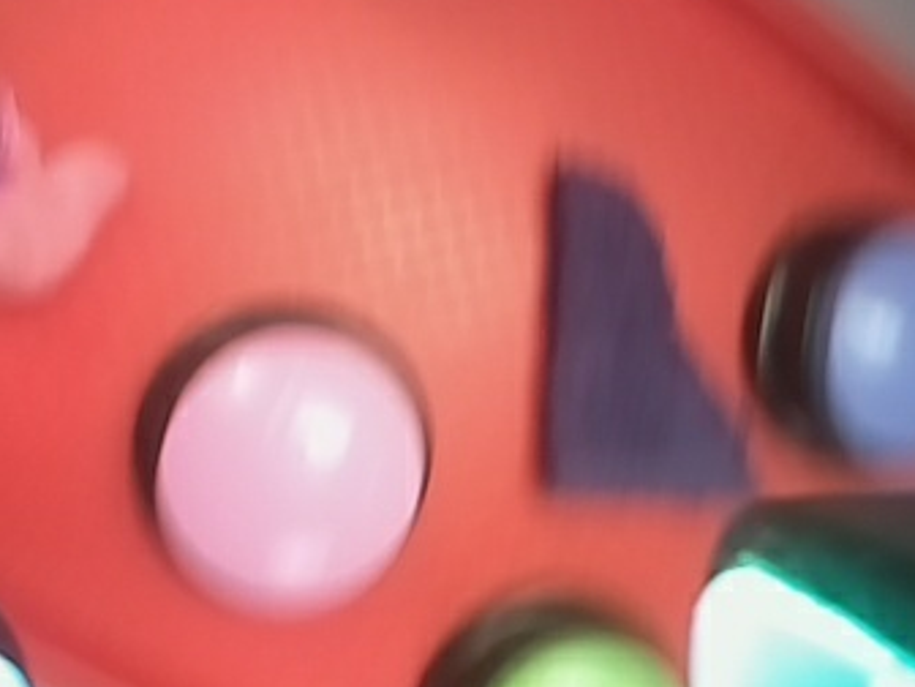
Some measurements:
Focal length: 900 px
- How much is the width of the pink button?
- 0.070 meters
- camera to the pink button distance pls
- 0.238 meters
